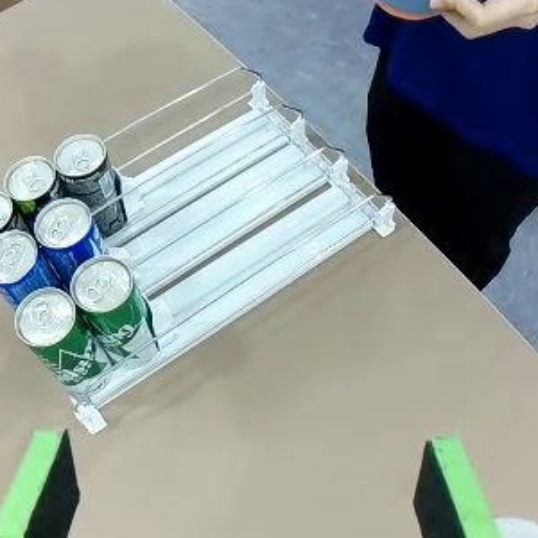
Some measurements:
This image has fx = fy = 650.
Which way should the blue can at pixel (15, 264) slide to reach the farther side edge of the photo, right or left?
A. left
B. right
B. right
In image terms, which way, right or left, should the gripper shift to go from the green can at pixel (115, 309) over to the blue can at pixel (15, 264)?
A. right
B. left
B. left
